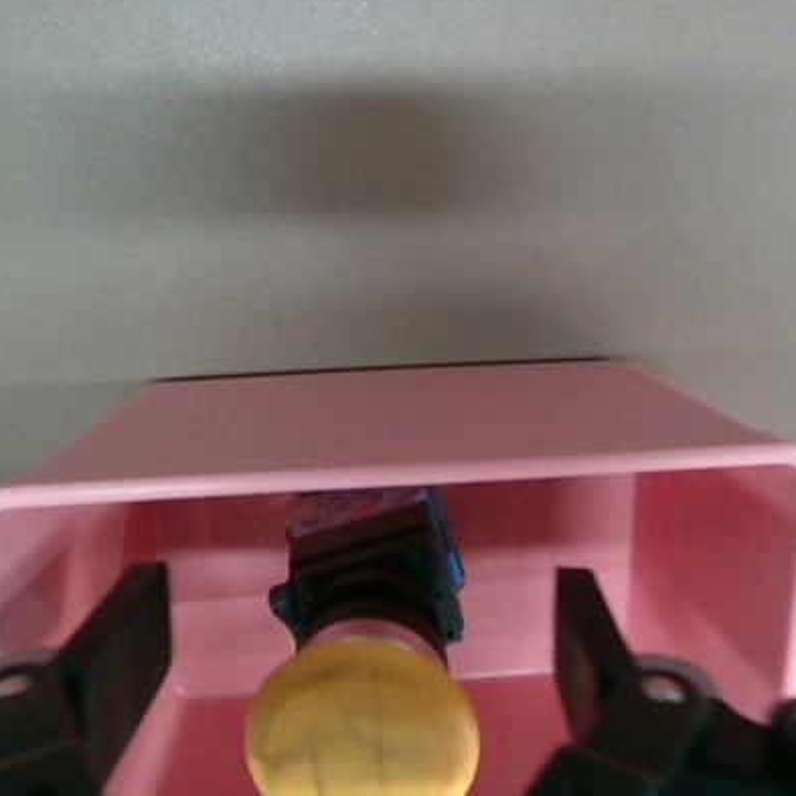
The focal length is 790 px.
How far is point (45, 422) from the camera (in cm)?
19.5
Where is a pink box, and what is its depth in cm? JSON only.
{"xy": [566, 462], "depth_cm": 13.1}
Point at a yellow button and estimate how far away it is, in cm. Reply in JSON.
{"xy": [363, 715], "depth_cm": 12.3}
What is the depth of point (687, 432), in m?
0.144
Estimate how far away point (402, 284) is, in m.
0.193
